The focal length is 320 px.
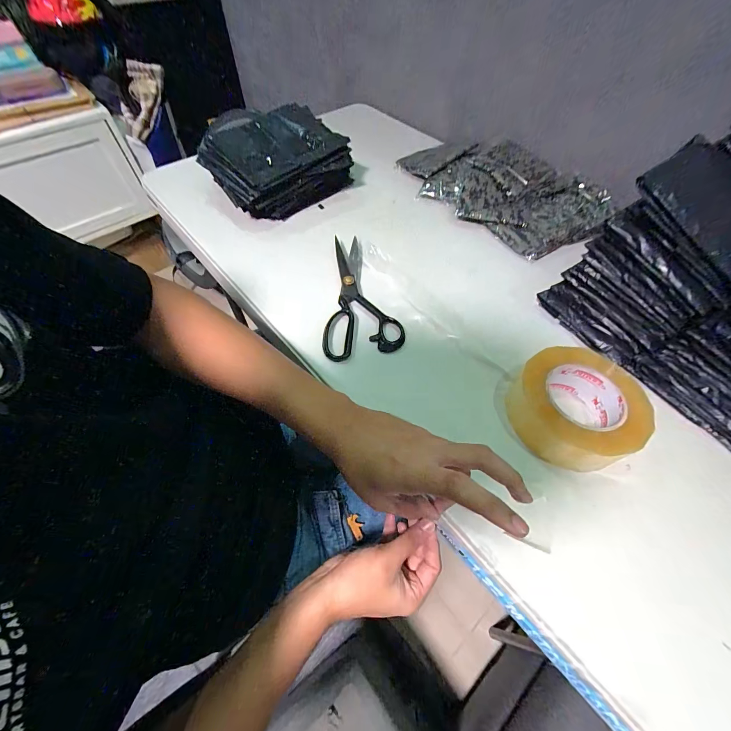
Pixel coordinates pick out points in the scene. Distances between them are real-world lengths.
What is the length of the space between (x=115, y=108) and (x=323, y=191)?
1.058 m

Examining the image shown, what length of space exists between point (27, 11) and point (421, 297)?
5.216ft

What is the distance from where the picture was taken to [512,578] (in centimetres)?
29.1

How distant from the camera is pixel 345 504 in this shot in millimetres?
462

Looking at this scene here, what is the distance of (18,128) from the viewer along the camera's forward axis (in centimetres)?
104.1

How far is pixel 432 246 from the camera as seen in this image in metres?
0.560

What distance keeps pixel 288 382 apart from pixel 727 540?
455 mm

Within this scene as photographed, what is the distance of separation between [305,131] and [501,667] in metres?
1.141

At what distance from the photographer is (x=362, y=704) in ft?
1.842

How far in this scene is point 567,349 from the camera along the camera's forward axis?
0.377 metres

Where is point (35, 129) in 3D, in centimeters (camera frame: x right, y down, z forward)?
(-106.0, -75.6, 104.1)

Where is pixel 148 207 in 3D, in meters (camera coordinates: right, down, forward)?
(-0.835, -0.607, 1.249)

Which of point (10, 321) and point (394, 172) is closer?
point (10, 321)

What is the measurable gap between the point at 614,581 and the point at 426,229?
535 millimetres

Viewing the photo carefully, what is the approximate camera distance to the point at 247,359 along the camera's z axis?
32.8 cm

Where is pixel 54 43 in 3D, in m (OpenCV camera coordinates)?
(-0.994, -1.031, 1.038)

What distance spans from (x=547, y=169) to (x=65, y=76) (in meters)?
1.459

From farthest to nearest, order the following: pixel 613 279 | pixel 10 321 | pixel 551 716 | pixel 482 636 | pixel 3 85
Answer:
pixel 3 85, pixel 482 636, pixel 551 716, pixel 613 279, pixel 10 321

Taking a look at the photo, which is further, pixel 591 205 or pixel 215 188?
pixel 215 188

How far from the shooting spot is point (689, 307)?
1.109 feet

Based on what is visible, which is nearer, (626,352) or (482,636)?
(626,352)

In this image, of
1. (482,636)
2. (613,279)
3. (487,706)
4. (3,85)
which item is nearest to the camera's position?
(613,279)

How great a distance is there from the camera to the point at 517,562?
296 millimetres
